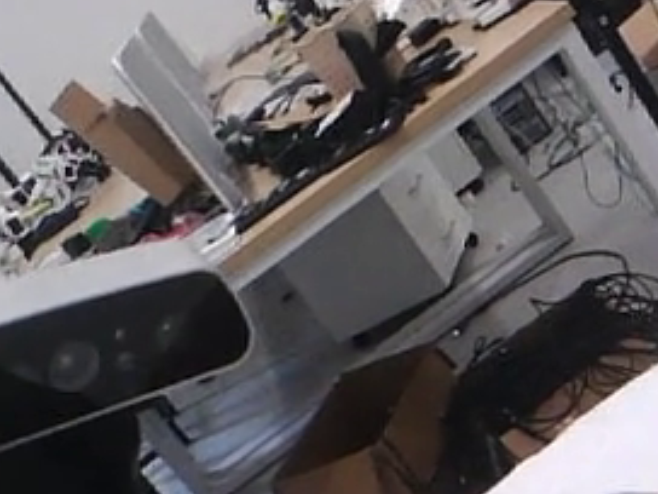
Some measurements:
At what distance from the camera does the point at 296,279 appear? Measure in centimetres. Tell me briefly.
Somewhere near 339 centimeters.
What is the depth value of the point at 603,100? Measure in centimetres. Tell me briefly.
Roughly 188 centimeters from the viewpoint.
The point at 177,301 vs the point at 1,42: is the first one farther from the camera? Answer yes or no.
No
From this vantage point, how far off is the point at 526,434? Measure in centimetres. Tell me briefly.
About 205 centimeters from the camera.
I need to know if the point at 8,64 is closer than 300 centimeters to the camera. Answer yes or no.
No
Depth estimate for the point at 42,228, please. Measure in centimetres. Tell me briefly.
313 centimeters or so.
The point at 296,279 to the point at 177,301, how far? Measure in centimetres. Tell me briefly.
Around 317 centimeters.
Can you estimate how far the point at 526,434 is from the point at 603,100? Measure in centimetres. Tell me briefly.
60 centimeters or so.
